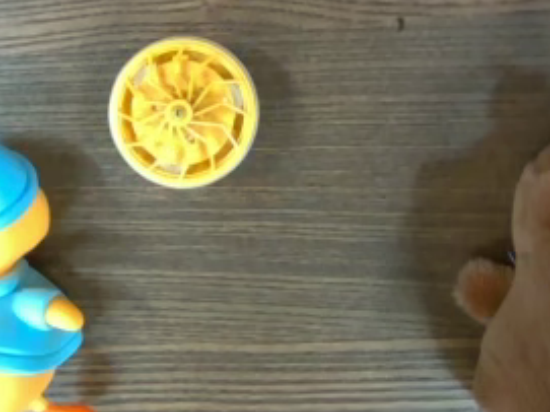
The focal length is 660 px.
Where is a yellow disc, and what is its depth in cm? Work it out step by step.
Position in the image: (183, 96)
Edges: (184, 37), (184, 187)
Span in the image = 187 - 37 = 150 px
True span ≈ 5.1 cm
Distance from the camera = focal length * true span / span in the image = 660 * 5.1 / 150 = 22.4 cm
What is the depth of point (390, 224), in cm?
24.9
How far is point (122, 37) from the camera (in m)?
0.25
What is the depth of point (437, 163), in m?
0.24
